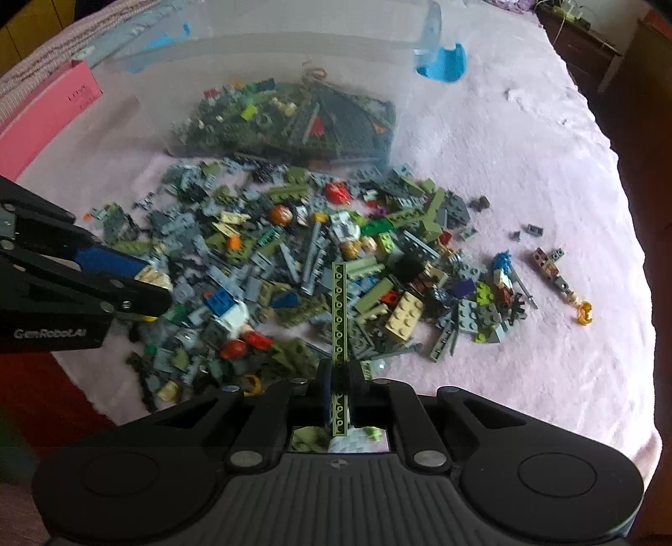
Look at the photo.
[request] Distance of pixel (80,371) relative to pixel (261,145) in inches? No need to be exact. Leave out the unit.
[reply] 10
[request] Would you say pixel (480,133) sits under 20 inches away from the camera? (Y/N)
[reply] Y
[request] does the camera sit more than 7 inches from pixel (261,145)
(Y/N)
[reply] Y
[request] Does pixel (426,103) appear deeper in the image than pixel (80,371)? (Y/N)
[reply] Y
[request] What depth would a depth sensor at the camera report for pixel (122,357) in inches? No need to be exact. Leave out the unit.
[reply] 8
